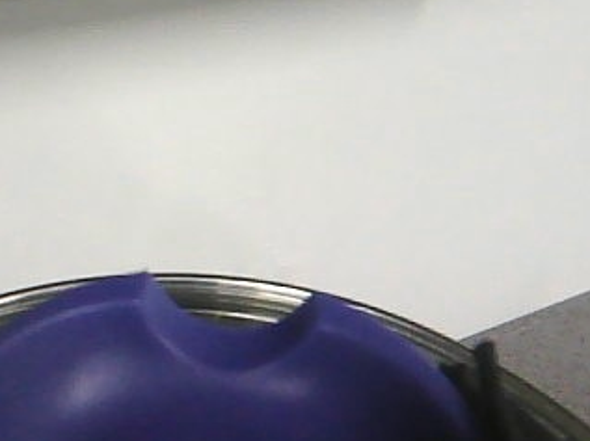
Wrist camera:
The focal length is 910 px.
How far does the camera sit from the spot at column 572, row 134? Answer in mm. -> roughly 613 mm
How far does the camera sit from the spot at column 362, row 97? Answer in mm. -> roughly 505 mm
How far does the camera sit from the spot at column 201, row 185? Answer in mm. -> roughly 470 mm
